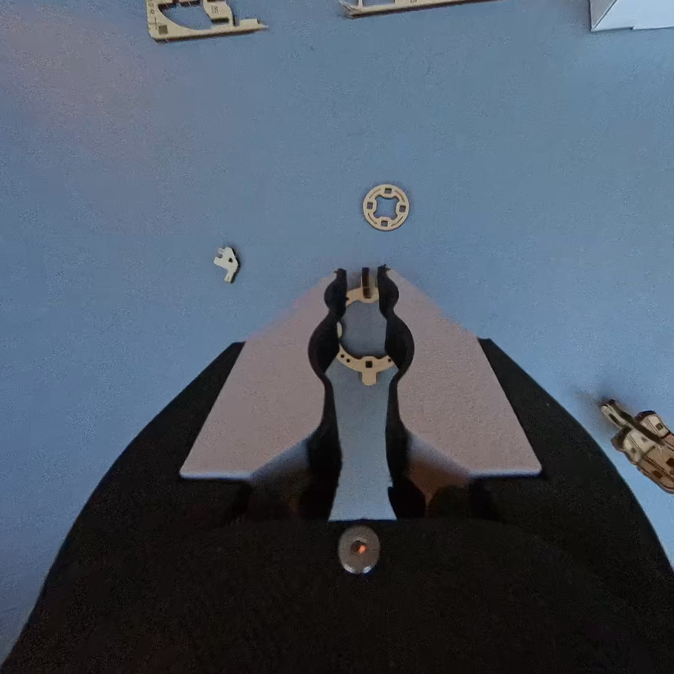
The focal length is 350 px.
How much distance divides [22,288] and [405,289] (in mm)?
199

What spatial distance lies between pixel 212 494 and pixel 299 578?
0.89 inches

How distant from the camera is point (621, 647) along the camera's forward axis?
43 millimetres

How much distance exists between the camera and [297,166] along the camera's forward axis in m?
0.17

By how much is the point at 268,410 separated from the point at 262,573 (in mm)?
32

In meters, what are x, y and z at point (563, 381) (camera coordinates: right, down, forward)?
(0.108, 0.020, 0.162)

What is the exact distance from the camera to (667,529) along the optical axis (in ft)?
0.53

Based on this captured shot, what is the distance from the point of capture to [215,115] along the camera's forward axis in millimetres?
172

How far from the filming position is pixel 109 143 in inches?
7.09

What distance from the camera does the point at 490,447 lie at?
0.07m

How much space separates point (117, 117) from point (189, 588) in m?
0.21

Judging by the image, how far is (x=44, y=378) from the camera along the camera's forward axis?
19.7cm

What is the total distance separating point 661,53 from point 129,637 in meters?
0.26

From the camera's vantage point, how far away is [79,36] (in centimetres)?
17.7

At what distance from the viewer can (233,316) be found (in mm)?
181

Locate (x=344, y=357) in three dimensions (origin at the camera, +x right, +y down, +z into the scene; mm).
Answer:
(5, 8, 173)

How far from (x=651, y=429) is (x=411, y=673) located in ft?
0.52

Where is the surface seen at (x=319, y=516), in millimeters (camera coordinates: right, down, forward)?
(-7, 85, 183)
